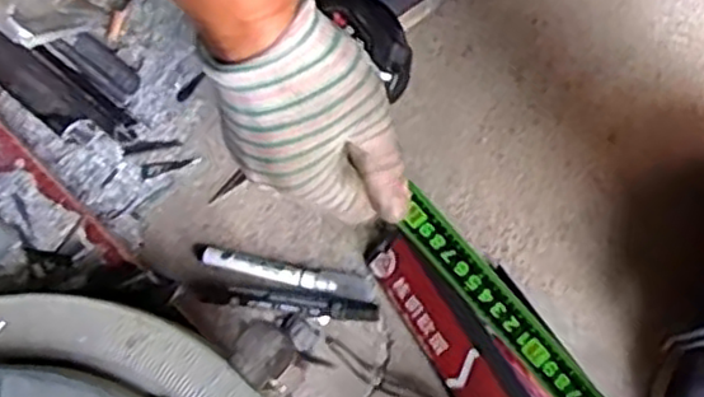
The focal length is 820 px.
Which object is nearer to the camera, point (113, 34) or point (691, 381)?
point (691, 381)

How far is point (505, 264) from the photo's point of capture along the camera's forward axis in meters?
0.58

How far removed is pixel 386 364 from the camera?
57.1 centimetres

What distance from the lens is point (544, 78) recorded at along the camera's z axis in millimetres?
626

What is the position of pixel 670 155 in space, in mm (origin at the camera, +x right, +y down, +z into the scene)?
(239, -32, 599)

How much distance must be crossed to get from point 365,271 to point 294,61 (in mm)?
234

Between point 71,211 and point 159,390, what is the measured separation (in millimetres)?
164

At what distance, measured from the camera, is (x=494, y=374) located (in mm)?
530

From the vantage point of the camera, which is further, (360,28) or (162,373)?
(162,373)

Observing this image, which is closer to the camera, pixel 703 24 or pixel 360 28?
pixel 360 28

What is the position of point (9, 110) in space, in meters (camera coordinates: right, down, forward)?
(-0.264, -0.067, 0.661)

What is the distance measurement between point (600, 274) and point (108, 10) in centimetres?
43.2

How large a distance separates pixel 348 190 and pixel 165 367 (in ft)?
0.55

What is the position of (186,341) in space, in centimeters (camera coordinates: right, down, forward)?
(-9.9, 8.6, 49.5)

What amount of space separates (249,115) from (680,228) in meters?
0.34

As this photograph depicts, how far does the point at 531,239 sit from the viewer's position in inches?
23.05

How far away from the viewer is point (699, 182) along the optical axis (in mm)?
587

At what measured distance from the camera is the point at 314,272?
587 mm

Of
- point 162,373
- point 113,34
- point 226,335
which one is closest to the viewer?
point 162,373

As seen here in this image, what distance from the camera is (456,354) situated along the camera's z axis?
0.54 metres

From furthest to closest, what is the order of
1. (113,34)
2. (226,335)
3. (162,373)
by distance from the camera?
(113,34) > (226,335) > (162,373)

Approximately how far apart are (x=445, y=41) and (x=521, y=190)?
137 millimetres

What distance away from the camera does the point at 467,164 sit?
611mm
